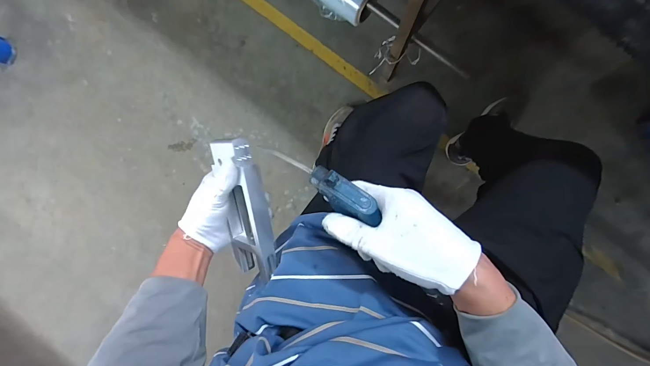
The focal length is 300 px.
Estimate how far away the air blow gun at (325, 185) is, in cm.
27.9
